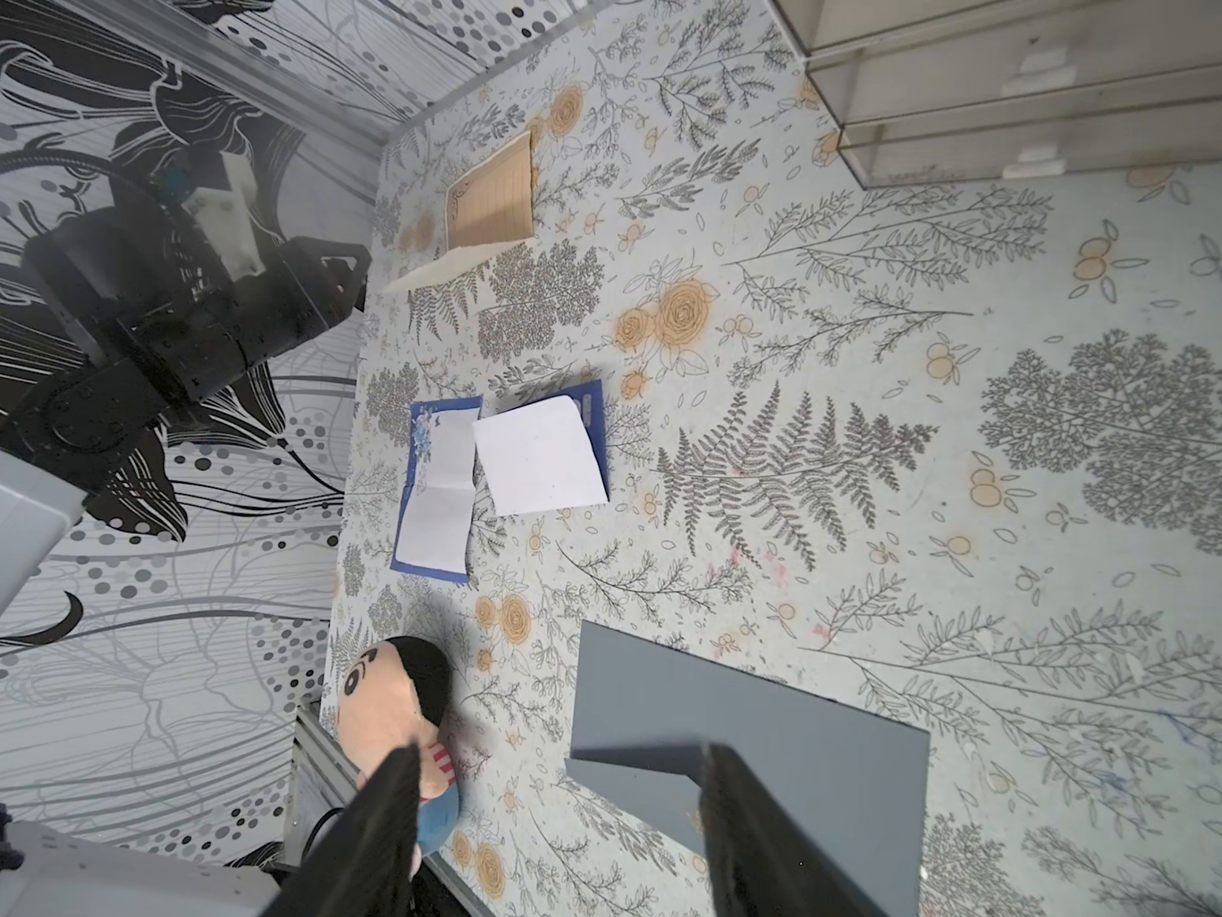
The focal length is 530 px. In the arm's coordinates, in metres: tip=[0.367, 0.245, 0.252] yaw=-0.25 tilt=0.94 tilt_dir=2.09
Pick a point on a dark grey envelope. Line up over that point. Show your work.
Dark grey envelope: at (753, 721)
Where the gripper would land: (890, 643)
Error right in the image ≈ -0.073 m
Error up in the image ≈ -0.048 m
Image right, in the arm's axes = (cos(yaw), sin(yaw)) = (cos(-0.25), sin(-0.25)) = (0.969, -0.247)
Image up, in the arm's axes = (-sin(yaw), cos(yaw)) = (0.247, 0.969)
Move = error right × image right + error up × image up = -0.073 × (0.969, -0.247) + (-0.048) × (0.247, 0.969) = (-0.083, -0.028) m
Target = tip + move = (0.367, 0.245) + (-0.083, -0.028) = (0.284, 0.217) m
Distance to move = √((-0.083)² + (-0.028)²) = 0.088 m
Lined up to begin with (within 0.02 m)? 0.088 ≥ 0.02, so no
